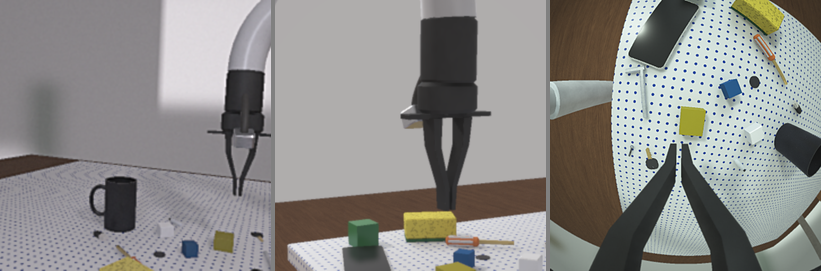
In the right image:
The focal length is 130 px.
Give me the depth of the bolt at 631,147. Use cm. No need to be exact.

about 22 centimetres

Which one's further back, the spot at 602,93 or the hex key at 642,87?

the spot at 602,93

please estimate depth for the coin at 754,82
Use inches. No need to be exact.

about 8 inches

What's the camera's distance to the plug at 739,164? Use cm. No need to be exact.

about 24 centimetres

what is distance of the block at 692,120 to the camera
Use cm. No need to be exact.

about 19 centimetres

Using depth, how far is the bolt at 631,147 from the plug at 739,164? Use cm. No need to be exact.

about 21 centimetres

